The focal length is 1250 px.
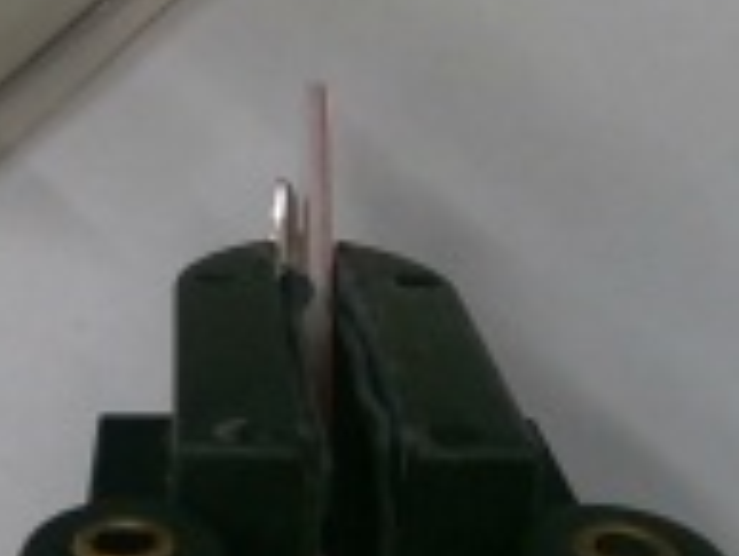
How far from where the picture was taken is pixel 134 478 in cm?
8.2

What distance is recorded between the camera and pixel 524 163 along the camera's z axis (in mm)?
147

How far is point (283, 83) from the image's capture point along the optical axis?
0.486ft

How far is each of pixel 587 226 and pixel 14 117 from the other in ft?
0.220

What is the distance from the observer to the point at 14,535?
0.126m

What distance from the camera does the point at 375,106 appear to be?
0.486 ft

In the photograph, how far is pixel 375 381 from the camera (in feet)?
0.275

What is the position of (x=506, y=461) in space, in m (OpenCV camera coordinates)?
(0.007, 0.010, 0.074)

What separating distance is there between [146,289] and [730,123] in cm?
7.0

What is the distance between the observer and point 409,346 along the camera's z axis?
8.6 cm

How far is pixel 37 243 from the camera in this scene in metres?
0.138

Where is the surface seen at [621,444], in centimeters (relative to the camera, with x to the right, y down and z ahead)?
(2.5, 1.7, 13.6)

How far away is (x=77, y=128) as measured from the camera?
0.472ft

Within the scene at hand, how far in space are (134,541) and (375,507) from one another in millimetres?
17

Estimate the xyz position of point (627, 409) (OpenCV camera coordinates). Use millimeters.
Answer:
(26, 14, 137)

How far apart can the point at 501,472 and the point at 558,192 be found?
0.076 meters
